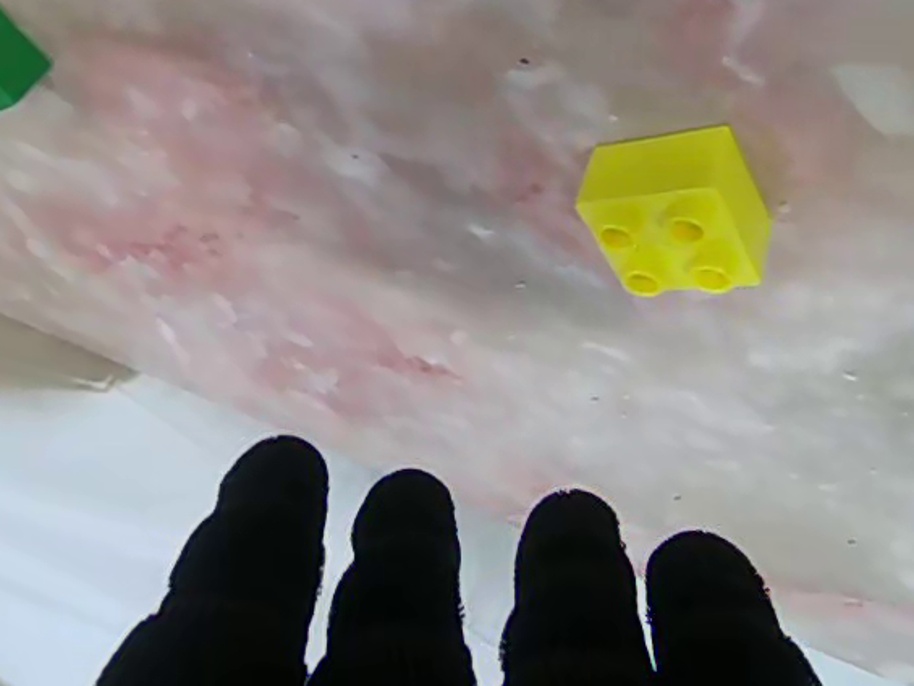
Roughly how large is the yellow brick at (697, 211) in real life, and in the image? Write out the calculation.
Actual span ≈ 3.8 cm
Edges: (591, 229), (763, 201)
Span in the image = √((763 − 591)² + (229 − 201)²) = 174 px
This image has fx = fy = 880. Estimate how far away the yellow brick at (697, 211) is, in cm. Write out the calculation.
Distance from the camera = focal length × actual span / span in the image = 880 × 3.8 / 174 = 19.2 cm
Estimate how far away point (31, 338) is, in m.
0.46
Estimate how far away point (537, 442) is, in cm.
35.0
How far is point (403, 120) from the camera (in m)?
0.24
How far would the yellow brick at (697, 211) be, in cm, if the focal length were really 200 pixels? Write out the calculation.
Distance from the camera = focal length × actual span / span in the image = 200 × 3.8 / 174 = 4.4 cm
